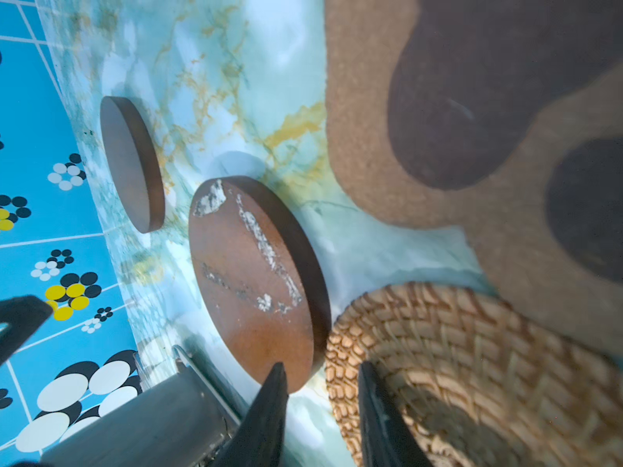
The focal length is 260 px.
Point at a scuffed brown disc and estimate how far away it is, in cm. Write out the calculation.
Location: (261, 283)
Edge pixels: (220, 178), (302, 386)
Size in pixels = sqrt((302 - 220)^2 + (386 - 178)^2) = 224 px
True size ≈ 9.7 cm
Depth = focal length * true size / size in pixels = 260 * 9.7 / 224 = 11.3 cm
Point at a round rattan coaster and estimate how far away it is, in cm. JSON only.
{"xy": [502, 394], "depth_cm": 6.4}
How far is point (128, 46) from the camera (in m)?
0.181
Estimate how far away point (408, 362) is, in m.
0.080
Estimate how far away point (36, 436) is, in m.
0.548
